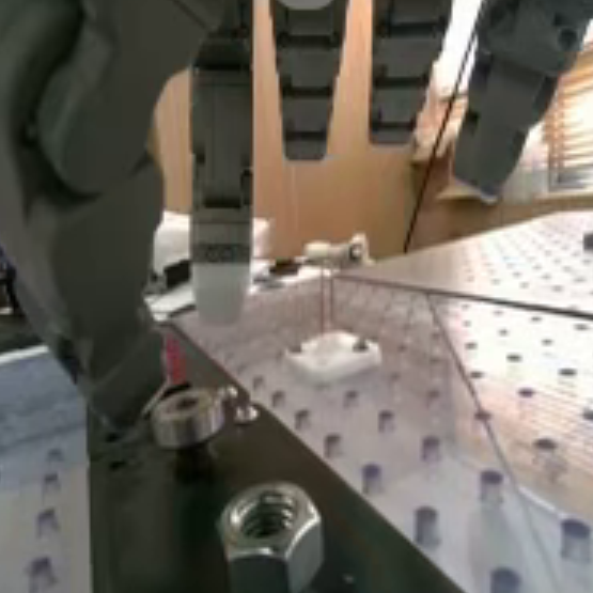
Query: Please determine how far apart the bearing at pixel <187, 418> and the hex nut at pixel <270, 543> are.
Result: About 6.5 cm apart.
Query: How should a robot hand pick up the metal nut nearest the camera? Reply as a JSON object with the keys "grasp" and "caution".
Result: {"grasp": "pinch two opposite flat sides between thumb and finger", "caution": "avoid knocking the nearby metal parts"}
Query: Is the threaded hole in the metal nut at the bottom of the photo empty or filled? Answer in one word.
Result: Empty
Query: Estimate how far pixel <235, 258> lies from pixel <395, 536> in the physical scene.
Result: ~7.6 cm
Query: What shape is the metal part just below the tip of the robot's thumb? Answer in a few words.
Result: A short round ring
